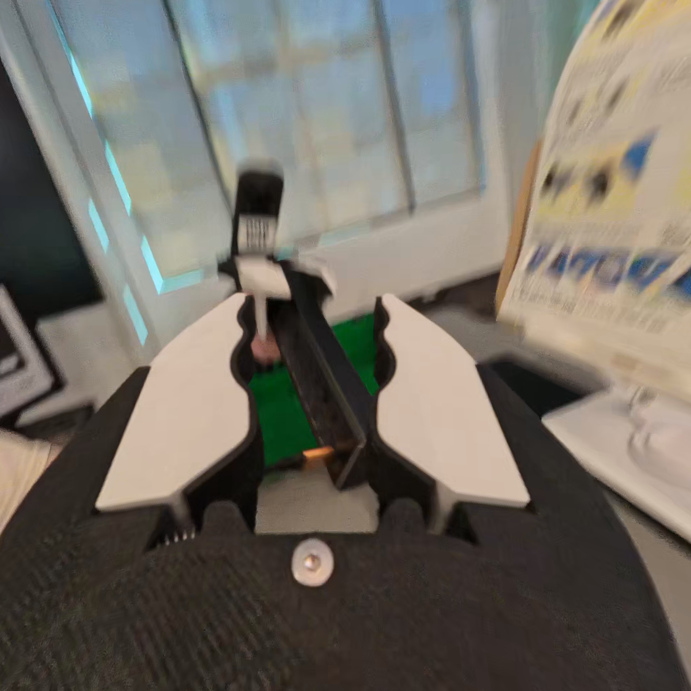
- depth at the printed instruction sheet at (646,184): 12 inches
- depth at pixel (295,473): 19 inches
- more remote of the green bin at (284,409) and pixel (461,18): pixel (461,18)
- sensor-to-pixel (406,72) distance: 109 inches
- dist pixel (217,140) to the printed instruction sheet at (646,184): 114 inches
